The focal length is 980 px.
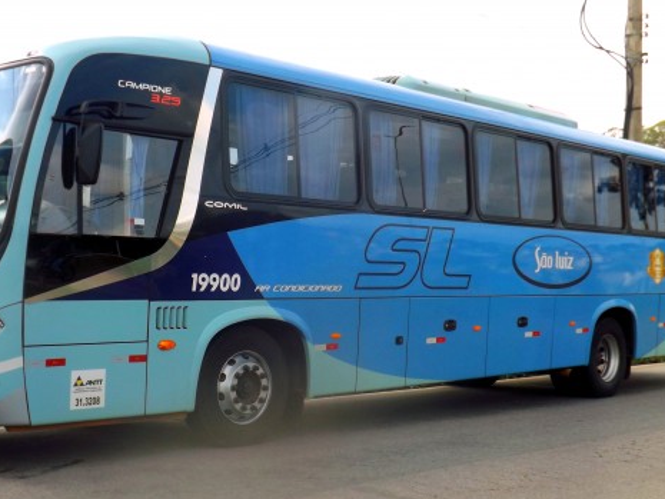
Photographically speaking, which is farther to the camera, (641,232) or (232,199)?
(641,232)

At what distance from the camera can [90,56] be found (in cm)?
756

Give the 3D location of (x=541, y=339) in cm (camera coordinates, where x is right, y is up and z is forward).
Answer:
(259, -112, 1241)

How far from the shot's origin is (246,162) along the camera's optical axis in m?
8.70

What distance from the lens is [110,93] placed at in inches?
302

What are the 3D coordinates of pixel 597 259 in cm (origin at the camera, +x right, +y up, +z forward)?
(355, -13, 1345)

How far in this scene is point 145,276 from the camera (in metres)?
7.77

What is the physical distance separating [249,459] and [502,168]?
213 inches

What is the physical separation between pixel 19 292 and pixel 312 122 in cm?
354

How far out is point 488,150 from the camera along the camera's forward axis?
11.7 metres

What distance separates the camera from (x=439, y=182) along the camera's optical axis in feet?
35.6

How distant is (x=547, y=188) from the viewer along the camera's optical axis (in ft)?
41.4

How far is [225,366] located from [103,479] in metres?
1.67

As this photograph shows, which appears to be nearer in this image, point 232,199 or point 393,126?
point 232,199

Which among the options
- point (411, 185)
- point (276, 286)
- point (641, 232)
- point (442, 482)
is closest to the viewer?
point (442, 482)

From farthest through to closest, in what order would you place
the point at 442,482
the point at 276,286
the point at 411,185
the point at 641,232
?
1. the point at 641,232
2. the point at 411,185
3. the point at 276,286
4. the point at 442,482

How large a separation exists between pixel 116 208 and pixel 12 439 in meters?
2.49

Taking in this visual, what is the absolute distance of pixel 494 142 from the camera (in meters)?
11.8

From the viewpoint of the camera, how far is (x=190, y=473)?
7.43m

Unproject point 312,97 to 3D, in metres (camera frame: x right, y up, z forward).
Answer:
(-0.19, 1.46, 9.44)

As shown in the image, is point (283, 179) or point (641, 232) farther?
point (641, 232)

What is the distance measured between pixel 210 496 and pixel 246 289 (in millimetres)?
2263

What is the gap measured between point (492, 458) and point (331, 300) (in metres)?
2.06
